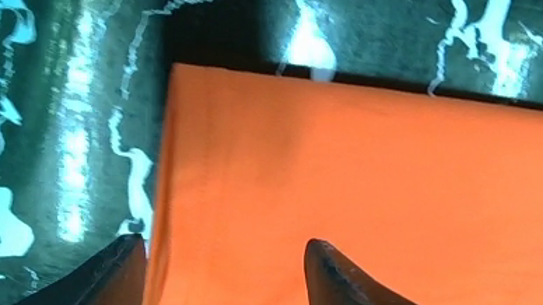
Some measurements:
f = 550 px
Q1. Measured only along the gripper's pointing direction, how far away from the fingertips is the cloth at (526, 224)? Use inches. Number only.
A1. 1.7

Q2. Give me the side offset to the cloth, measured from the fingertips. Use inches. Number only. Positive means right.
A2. 4.6

